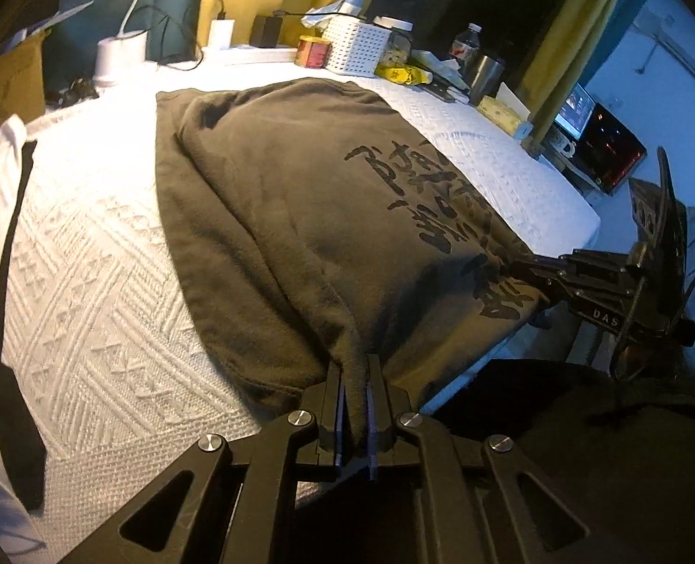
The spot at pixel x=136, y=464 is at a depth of 7.3 centimetres.
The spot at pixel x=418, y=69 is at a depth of 48.3 centimetres.
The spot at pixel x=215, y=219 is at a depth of 14.1 centimetres.
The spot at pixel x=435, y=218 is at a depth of 20.5 centimetres.
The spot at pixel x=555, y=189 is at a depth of 42.8 centimetres.
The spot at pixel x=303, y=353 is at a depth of 11.8 centimetres.
